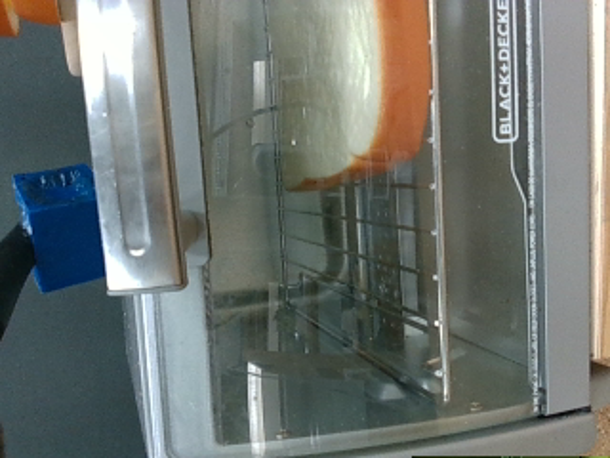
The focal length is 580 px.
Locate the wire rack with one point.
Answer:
(361, 249)

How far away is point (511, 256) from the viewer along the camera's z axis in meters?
0.243

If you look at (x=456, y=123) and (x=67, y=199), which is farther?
(x=67, y=199)

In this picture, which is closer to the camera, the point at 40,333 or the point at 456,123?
the point at 456,123

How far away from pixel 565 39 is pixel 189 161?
15.4 centimetres

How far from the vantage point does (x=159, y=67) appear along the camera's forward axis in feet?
0.515

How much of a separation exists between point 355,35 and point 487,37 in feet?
0.169

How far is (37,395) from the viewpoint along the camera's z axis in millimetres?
626

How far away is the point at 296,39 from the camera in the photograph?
0.958 ft

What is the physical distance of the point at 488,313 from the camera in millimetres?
244

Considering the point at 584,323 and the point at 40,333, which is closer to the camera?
the point at 584,323

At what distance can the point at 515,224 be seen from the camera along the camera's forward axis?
242 mm

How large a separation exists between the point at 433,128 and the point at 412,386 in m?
0.116

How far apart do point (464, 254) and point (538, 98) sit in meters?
0.070

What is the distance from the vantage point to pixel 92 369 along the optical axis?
63.8cm

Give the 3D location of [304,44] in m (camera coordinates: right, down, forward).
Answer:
(-0.005, -0.089, 0.283)

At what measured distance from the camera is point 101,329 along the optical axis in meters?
0.636

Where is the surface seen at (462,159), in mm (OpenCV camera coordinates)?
(58, -27, 231)
